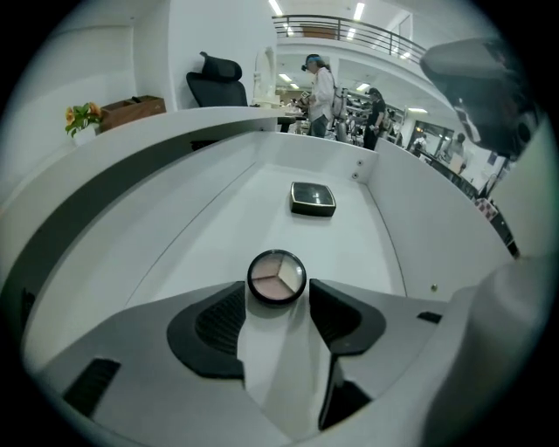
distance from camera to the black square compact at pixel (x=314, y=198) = 0.182m
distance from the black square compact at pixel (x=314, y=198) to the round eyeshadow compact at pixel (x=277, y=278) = 0.126m
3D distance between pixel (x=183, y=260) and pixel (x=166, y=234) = 0.038m
